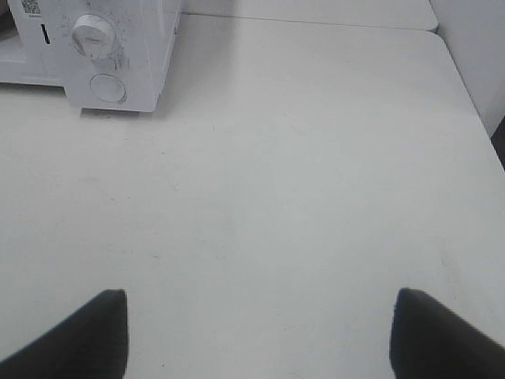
Where, left or right, would the microwave seen at (101, 50) be in a left-right mirrored copy of the picture?
=> right
After mirroring the image top-to-bottom, is the round button seen at (108, 87) on the right or left side?
=> left
If you kept only the pixel columns with index below width / 2, would the round button seen at (108, 87) still be visible?
=> yes
